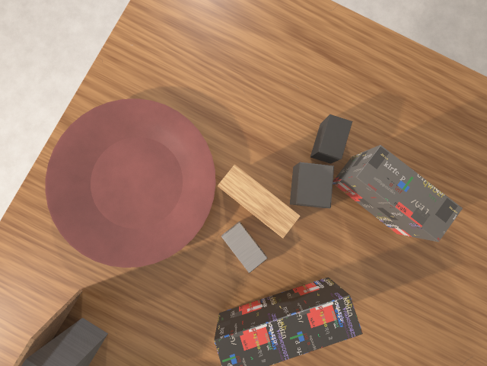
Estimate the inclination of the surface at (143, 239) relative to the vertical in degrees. 68°
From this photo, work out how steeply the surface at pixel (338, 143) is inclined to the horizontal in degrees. 0°
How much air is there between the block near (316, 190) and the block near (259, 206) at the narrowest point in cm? 1 centimetre
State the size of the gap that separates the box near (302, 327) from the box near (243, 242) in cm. 4 centimetres
